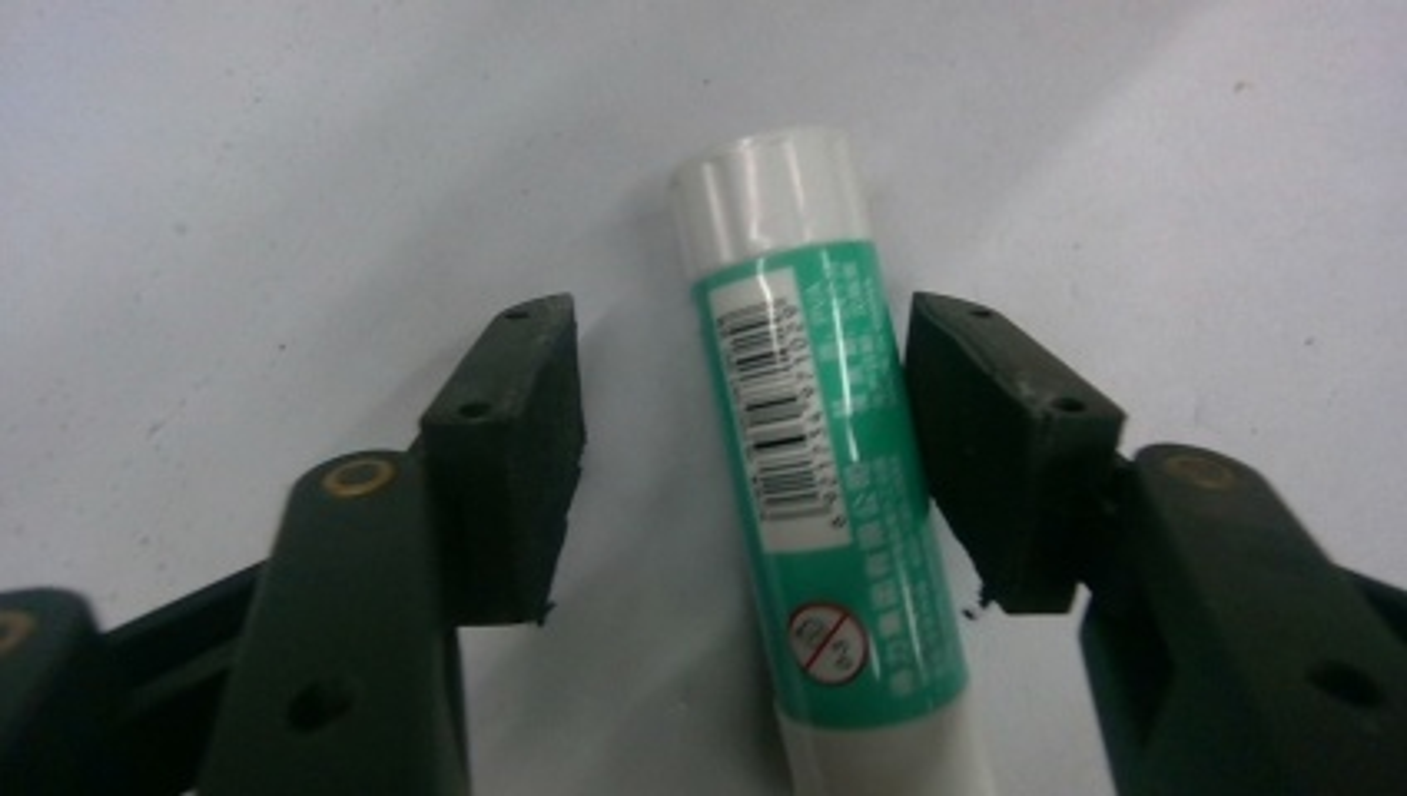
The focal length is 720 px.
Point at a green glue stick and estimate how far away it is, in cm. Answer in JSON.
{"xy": [827, 449], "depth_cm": 8.5}
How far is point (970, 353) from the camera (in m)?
0.08
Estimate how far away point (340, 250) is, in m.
0.11
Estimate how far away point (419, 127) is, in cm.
10.6
